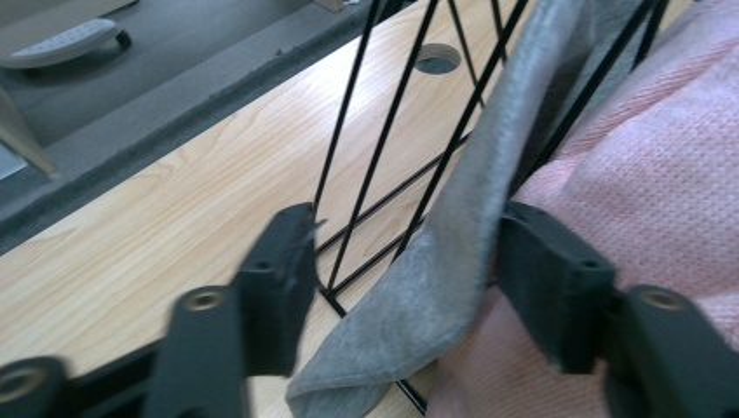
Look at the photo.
Query: How much distance separates the camera from the spot at 237,147? Roughly is fine.
Result: 32 centimeters.
Query: Calculate the distance from the spot at 237,147 to the grey cloth at 436,288. Roughly is fine.
Result: 26 centimeters.
Query: Tell me the distance from the viewpoint to the grey cloth at 436,288. Roughly is fine.
Result: 11 centimeters.
Query: What's the camera depth reading for the spot at 345,241? Roughly is fine.
Result: 22 centimeters.
Query: So how far away from us is the spot at 344,21 in this picture? Roughly is fine.
Result: 145 centimeters.
Query: the depth at the spot at 375,133? Roughly is fine.
Result: 32 centimeters.
Query: what's the real distance the spot at 358,366 to the spot at 46,140
Roughly is fine.
Result: 149 centimeters.
Query: Find the depth of the spot at 358,366. Roughly is fine.
Result: 15 centimeters.
